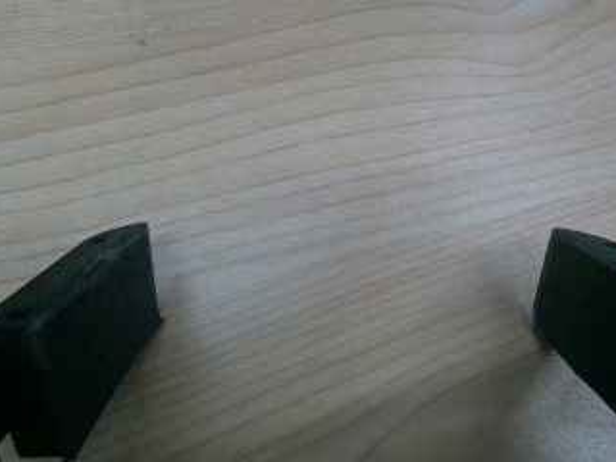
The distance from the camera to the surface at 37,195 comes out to 11.0 cm.
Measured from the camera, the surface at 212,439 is 8.6 cm away.
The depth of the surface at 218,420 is 8.8 cm.
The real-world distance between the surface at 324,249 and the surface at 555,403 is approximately 6.1 cm.
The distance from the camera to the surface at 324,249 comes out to 10.5 cm.
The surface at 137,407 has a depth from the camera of 8.9 cm.
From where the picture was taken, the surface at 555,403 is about 9.0 cm away.
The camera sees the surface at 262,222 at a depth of 10.8 cm.
